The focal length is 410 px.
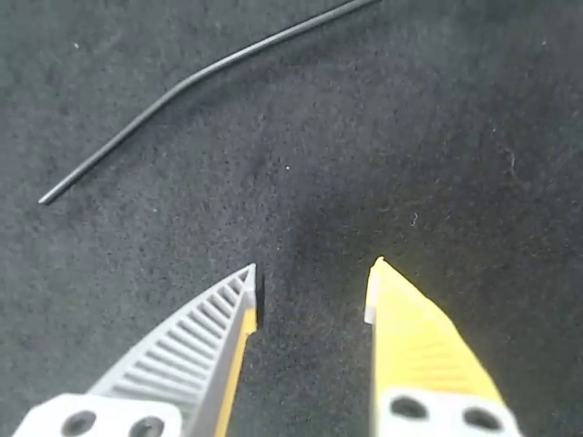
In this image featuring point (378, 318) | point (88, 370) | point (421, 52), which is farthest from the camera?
point (88, 370)

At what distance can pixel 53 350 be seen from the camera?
0.150 meters

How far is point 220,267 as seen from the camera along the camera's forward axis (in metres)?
0.142

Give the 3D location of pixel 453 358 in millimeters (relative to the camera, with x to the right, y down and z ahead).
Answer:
(38, 32, 91)

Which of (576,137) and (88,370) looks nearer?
(576,137)

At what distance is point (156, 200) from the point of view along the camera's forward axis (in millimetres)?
138

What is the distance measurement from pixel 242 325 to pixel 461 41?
0.105 m

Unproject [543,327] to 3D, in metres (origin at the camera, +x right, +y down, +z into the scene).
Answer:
(0.092, 0.040, 0.146)

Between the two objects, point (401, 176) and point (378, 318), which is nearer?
point (378, 318)

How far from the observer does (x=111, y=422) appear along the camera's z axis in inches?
2.69

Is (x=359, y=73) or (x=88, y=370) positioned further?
(x=88, y=370)

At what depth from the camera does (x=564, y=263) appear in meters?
0.141

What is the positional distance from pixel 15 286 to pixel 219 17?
4.50 inches

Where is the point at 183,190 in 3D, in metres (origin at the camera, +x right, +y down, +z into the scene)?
(-0.032, -0.008, 0.137)

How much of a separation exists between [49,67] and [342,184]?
9.9 cm

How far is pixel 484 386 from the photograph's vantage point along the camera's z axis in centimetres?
8.3

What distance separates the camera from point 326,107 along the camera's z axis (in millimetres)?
130

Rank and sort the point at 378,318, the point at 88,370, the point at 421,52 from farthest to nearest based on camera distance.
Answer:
the point at 88,370
the point at 421,52
the point at 378,318

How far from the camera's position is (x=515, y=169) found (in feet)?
0.439

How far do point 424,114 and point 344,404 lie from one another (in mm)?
106

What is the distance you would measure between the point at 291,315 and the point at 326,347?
0.018 m

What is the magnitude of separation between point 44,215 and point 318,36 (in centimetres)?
10.6

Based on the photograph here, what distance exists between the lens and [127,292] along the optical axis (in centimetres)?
14.5
